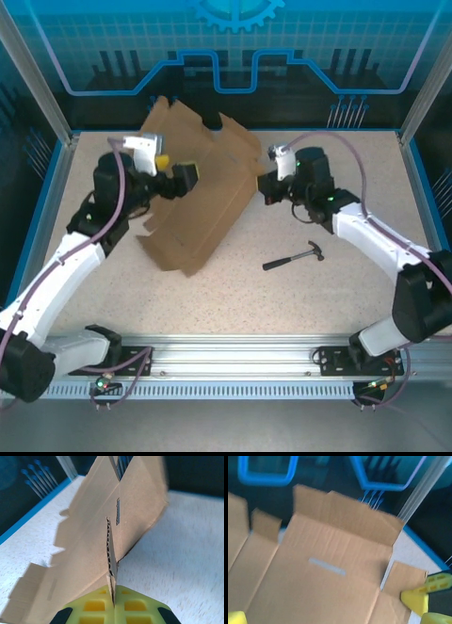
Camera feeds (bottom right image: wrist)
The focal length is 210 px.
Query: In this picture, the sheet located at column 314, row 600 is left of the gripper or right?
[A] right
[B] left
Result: B
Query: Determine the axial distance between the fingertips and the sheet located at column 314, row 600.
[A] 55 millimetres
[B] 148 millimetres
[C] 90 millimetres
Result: B
